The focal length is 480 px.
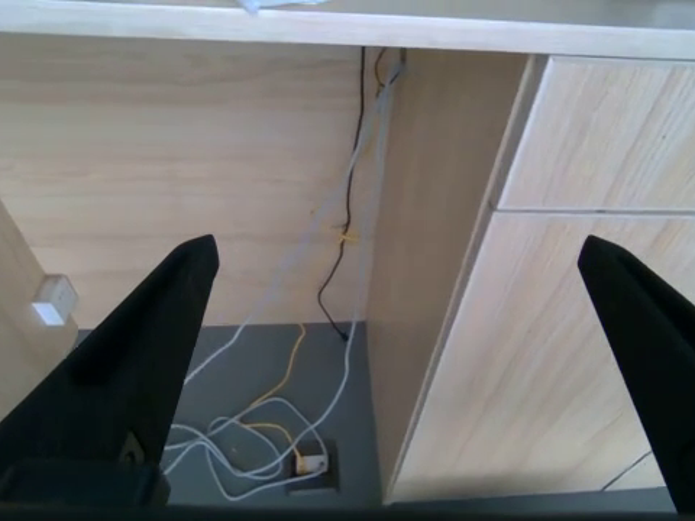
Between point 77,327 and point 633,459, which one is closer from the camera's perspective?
point 633,459

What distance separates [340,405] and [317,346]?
164 millimetres

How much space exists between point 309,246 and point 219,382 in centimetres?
39.3

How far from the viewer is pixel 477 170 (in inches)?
16.54

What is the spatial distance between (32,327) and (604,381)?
108.5 cm

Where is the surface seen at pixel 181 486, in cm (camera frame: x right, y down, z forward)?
(-34.7, 47.9, 104.2)

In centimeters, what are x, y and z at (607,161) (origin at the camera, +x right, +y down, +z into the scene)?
(18.7, -7.1, 35.2)

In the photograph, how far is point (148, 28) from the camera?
0.923ft

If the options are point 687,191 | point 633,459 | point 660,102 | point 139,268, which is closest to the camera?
point 660,102

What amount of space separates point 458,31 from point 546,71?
64 mm

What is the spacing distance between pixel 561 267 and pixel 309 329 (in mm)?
903

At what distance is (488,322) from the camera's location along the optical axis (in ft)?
1.625

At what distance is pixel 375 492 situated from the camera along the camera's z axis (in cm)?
103.6

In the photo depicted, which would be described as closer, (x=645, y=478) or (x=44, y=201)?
(x=645, y=478)

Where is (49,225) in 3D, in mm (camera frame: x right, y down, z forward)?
(-604, -70, 1035)

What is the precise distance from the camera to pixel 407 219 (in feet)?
2.366

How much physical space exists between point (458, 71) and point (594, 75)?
0.631ft

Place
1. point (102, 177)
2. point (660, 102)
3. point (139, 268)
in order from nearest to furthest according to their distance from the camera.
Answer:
point (660, 102) < point (102, 177) < point (139, 268)

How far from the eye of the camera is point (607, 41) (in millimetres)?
288

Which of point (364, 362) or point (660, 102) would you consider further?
point (364, 362)

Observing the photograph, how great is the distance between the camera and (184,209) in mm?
1022

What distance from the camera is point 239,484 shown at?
103.9 centimetres

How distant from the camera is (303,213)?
1.036 m
